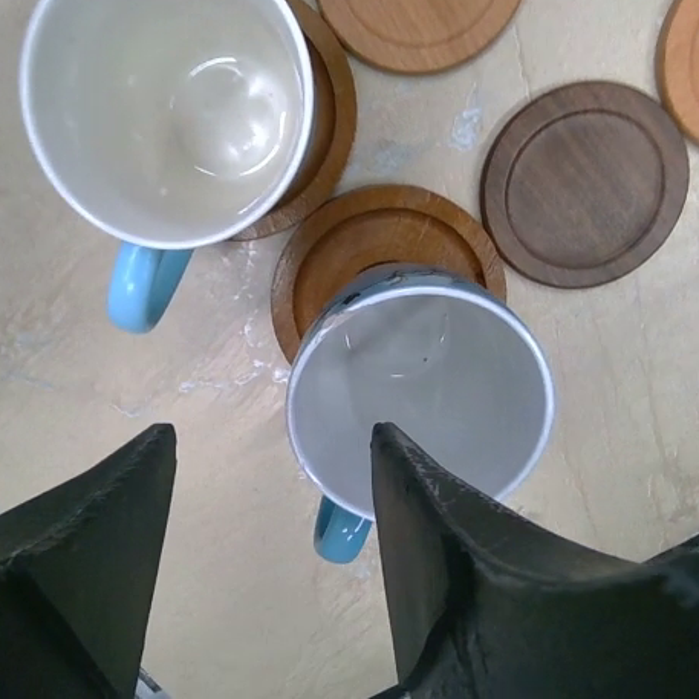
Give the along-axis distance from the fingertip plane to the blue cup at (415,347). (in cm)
approximately 10.4 cm

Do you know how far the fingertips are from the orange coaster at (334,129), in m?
approximately 0.162 m

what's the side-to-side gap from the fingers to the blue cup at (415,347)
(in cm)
6.0 cm to the right

